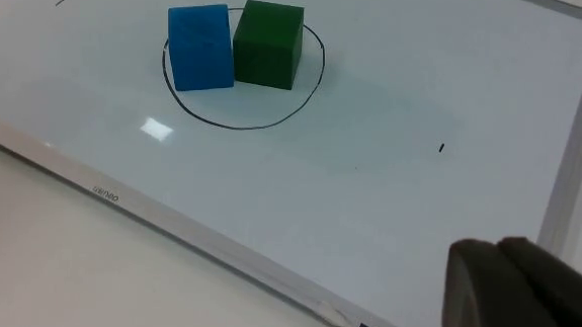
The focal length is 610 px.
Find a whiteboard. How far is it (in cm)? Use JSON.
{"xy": [427, 143], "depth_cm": 47.8}
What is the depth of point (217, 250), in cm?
41.9
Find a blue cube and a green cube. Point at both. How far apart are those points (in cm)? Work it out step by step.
Blue cube: at (198, 29), depth ≈ 48.8 cm
Green cube: at (268, 39), depth ≈ 47.9 cm
Difference across the image ≈ 5.6 cm
Depth difference = 48.8 - 47.9 = 0.9 cm
Distance = sqrt(difference across the image^2 + depth difference^2) = sqrt(5.6^2 + 0.9^2) = 5.7 cm
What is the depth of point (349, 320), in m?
0.387
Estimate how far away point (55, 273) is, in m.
0.411
